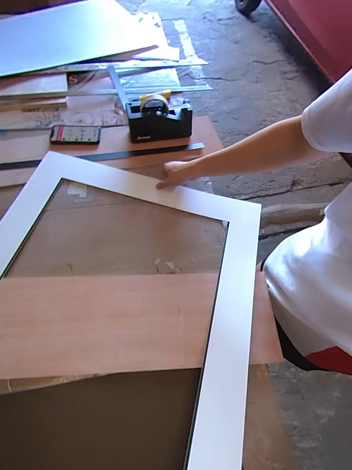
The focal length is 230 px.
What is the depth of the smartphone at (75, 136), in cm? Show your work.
Opposite edges: (50, 134), (101, 135)
True size across the line of sight ≈ 16.2 cm
Size in pixels = √((101 − 50)² + (135 − 134)²) = 51 px
Depth = focal length × true size / size in pixels = 230 × 16.2 / 51 = 73.1 cm
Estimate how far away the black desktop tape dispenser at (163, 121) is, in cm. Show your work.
Opposite edges: (128, 123), (192, 116)
True size across the line of sight ≈ 20.3 cm
Size in pixels = √((192 − 128)² + (123 − 116)²) = 64 px
Depth = focal length × true size / size in pixels = 230 × 20.3 / 64 = 73.0 cm
